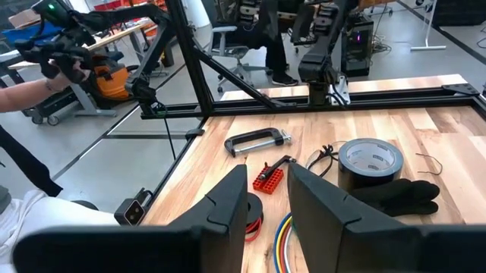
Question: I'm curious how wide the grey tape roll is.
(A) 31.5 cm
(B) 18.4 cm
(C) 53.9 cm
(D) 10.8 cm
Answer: (D)

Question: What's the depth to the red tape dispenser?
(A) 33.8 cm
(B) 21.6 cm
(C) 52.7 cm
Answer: (C)

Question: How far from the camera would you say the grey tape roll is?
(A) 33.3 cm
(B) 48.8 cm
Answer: (B)

